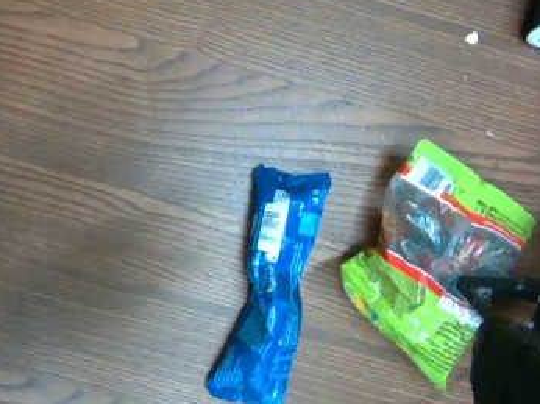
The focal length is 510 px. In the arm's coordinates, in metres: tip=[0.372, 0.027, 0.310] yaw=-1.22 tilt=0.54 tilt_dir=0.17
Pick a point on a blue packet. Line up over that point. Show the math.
Blue packet: at (250, 375)
Spot straight below the gripper: (157, 233)
Gap right in the picture: about 0.071 m
Gap up in the picture: about -0.105 m
Picture right, in the arm's axes = (cos(yaw), sin(yaw)) = (cos(-1.22), sin(-1.22)) = (0.344, -0.939)
Picture up, in the arm's axes = (-sin(yaw), cos(yaw)) = (0.939, 0.344)
Move = gap right * picture right + gap up * picture up = 0.071 * (0.344, -0.939) + (-0.105) * (0.939, 0.344) = (-0.074, -0.103) m
New position = tip + move = (0.372, 0.027) + (-0.074, -0.103) = (0.298, -0.076) m
Distance to move = sqrt((-0.074)^2 + (-0.103)^2) = 0.127 m
Lined up already (within 0.02 m)? 0.127 >= 0.02, so no
